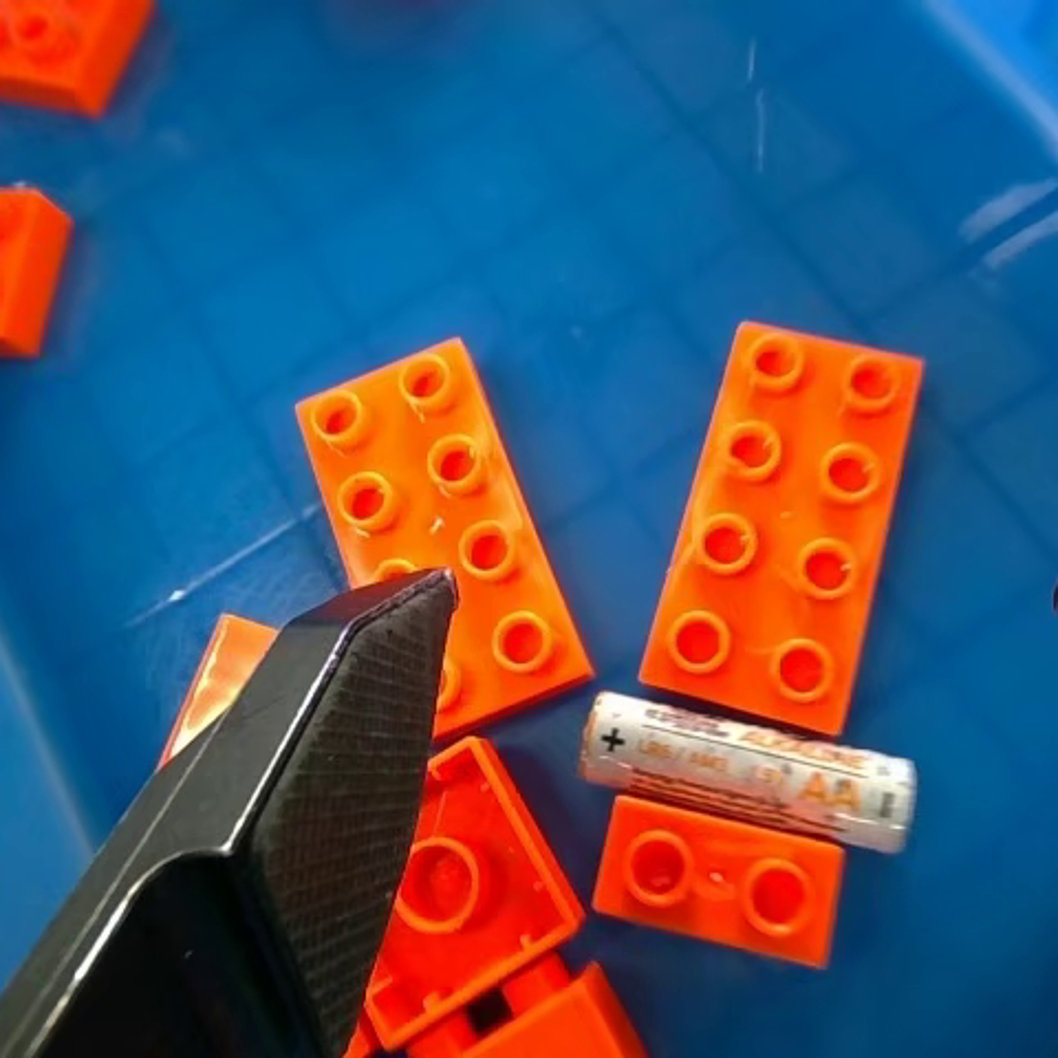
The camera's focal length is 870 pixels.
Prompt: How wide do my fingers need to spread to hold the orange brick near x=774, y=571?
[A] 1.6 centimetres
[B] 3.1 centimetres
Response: B

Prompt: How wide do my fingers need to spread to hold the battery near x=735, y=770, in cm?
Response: 1.3 centimetres

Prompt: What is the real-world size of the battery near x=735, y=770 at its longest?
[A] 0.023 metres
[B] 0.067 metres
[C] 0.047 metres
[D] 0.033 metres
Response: C

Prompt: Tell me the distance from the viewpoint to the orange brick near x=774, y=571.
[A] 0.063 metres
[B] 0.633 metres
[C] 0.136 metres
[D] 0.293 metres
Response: C

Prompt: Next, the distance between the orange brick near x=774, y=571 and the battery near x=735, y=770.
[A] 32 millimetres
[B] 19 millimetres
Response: A

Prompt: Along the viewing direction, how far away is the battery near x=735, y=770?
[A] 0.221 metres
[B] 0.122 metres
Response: B

